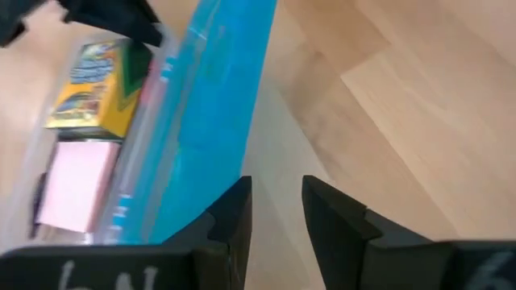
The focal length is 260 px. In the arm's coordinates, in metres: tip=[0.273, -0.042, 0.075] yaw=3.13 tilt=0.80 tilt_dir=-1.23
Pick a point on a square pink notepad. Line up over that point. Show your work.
Square pink notepad: at (85, 159)
Going straight down, the gripper lands at: (312, 214)
Gap right in the image: about -0.183 m
Gap up in the image: about 0.048 m
Image right, in the arm's axes = (cos(yaw), sin(yaw)) = (cos(3.13), sin(3.13)) = (-1.000, 0.012)
Image up, in the arm's axes = (-sin(yaw), cos(yaw)) = (-0.012, -1.000)
Move = gap right * image right + gap up * image up = -0.183 * (-1.000, 0.012) + 0.048 * (-0.012, -1.000) = (0.182, -0.050) m
New position = tip + move = (0.273, -0.042) + (0.182, -0.050) = (0.455, -0.092) m
Distance to move = sqrt(0.182^2 + (-0.050)^2) = 0.189 m
Lined up before the move (within 0.02 m)? 0.189 >= 0.02, so no
